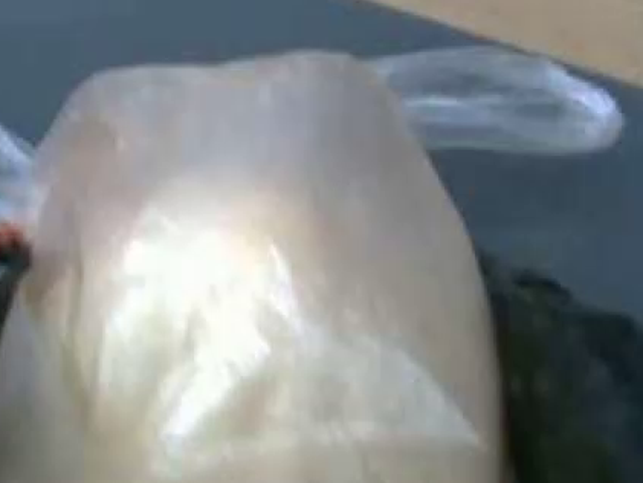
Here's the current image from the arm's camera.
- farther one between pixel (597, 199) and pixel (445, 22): Pixel (445, 22).
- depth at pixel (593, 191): 16.7 cm.
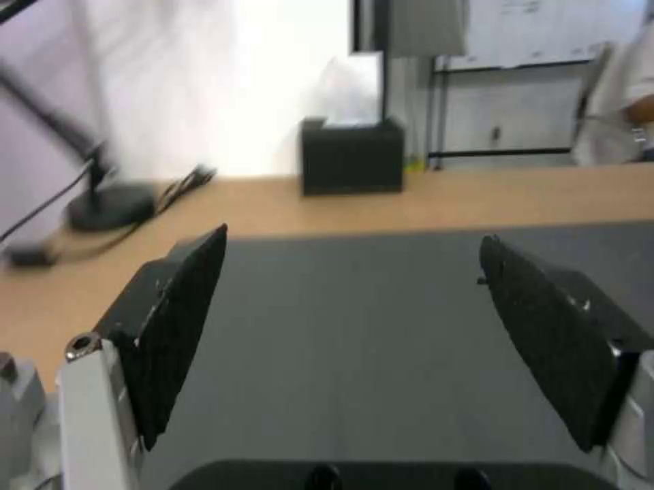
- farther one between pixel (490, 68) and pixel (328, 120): Pixel (490, 68).
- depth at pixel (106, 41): 67.2 cm.
